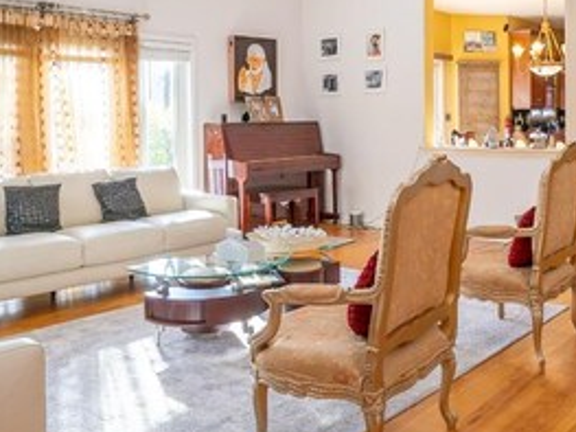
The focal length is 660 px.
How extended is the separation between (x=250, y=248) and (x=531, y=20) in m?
7.79

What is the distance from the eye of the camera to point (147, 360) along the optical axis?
3674 mm

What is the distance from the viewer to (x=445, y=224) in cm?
242

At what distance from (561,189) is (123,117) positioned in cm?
424

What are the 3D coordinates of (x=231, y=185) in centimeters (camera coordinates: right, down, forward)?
(-52, -32, 675)

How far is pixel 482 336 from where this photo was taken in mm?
3714

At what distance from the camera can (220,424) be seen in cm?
291

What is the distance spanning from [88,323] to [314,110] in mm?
4054

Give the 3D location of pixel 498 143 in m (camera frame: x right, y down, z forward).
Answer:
(2.22, -0.75, 6.66)

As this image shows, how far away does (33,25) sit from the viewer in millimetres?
5651

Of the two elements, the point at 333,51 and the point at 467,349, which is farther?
the point at 333,51

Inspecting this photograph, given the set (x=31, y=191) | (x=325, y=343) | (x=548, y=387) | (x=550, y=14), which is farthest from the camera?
(x=550, y=14)

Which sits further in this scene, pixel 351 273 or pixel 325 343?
pixel 351 273

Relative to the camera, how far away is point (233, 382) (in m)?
3.32

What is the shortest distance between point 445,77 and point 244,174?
183 inches

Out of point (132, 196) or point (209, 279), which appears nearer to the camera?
point (209, 279)

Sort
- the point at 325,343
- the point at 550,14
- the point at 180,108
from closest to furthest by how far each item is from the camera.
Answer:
the point at 325,343, the point at 180,108, the point at 550,14

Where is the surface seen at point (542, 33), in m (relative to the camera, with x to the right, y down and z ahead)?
(3.25, -2.32, 7.85)

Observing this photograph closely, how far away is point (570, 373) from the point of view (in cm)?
312

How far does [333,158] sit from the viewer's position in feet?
23.6

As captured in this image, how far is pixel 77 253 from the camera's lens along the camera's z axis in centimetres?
472

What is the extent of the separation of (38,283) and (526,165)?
4.05 meters

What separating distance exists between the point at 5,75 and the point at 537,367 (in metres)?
4.56
